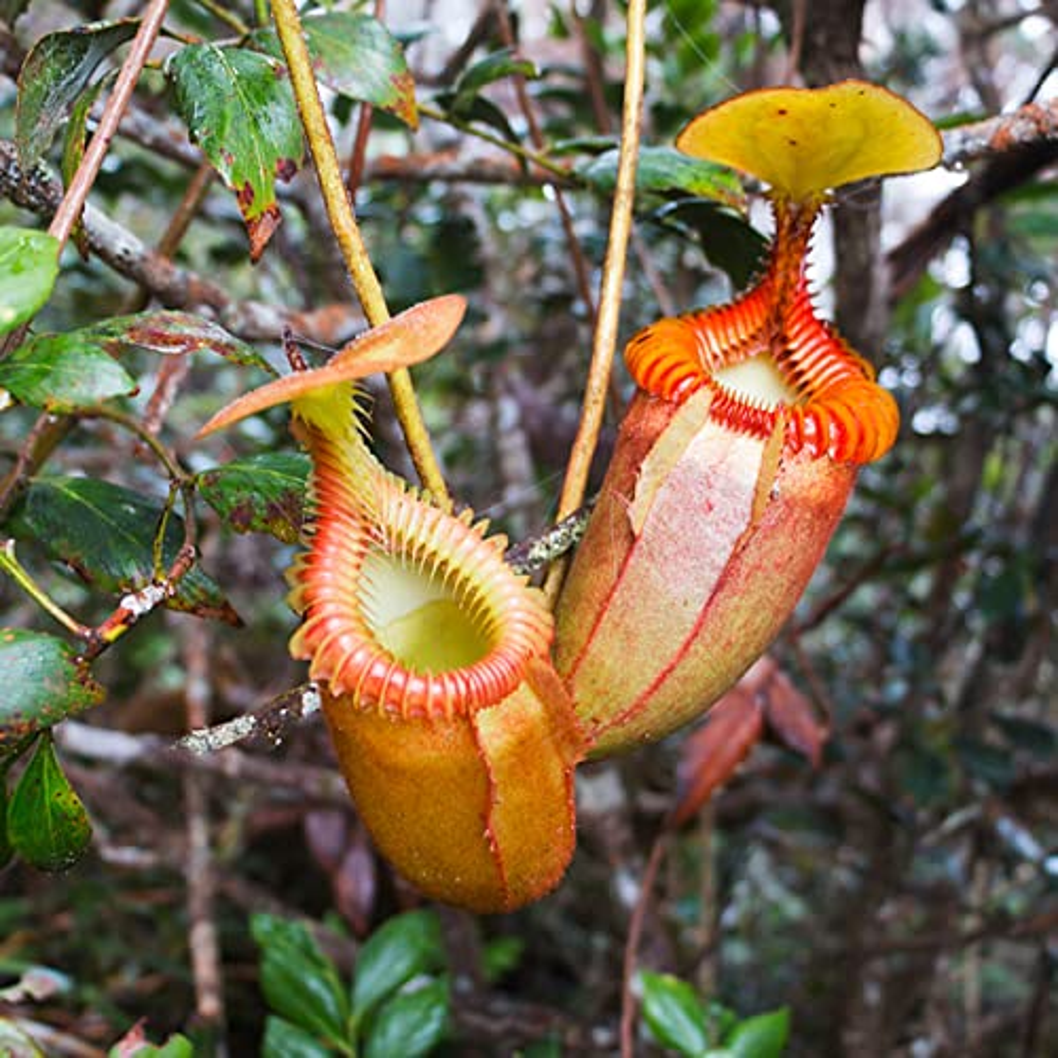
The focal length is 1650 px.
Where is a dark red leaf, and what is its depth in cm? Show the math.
Location: (718, 745)
Opposite edges: (673, 826), (758, 663)
Apparent span = √((758 - 673)² + (826 - 663)²) = 184 px
Physical span ≈ 5.1 cm
Depth = focal length × physical span / apparent span = 1650 × 5.1 / 184 = 45.7 cm
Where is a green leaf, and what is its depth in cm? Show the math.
Location: (111, 540)
Opposite edges: (24, 494), (238, 614)
Apparent span = √((238 - 24)² + (614 - 494)²) = 245 px
Physical span ≈ 4.7 cm
Depth = focal length × physical span / apparent span = 1650 × 4.7 / 245 = 31.7 cm
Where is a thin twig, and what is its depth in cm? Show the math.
Location: (202, 853)
Opposite edges: (193, 625), (219, 1056)
Apparent span = √((219 - 193)² + (1056 - 625)²) = 432 px
Physical span ≈ 12.9 cm
Depth = focal length × physical span / apparent span = 1650 × 12.9 / 432 = 49.3 cm
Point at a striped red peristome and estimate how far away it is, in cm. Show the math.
Location: (800, 362)
Opposite edges: (646, 329), (898, 420)
Apparent span = √((898 - 646)² + (420 - 329)²) = 268 px
Physical span ≈ 5.2 cm
Depth = focal length × physical span / apparent span = 1650 × 5.2 / 268 = 32.0 cm
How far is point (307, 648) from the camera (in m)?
0.282
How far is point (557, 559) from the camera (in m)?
0.327
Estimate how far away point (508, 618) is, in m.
0.296
